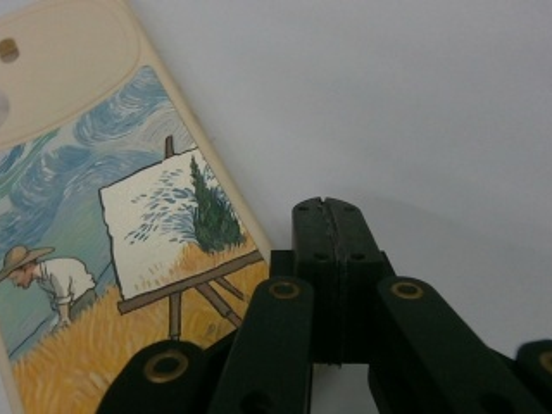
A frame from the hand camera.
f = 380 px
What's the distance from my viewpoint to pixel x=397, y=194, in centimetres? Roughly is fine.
~12 centimetres
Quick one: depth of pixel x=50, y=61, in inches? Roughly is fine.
~6 inches
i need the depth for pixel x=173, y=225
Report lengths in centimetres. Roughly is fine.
~11 centimetres
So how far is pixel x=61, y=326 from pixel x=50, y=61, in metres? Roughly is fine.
~0.10 metres
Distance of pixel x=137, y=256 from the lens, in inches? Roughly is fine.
~4 inches
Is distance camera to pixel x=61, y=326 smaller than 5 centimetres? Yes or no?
no
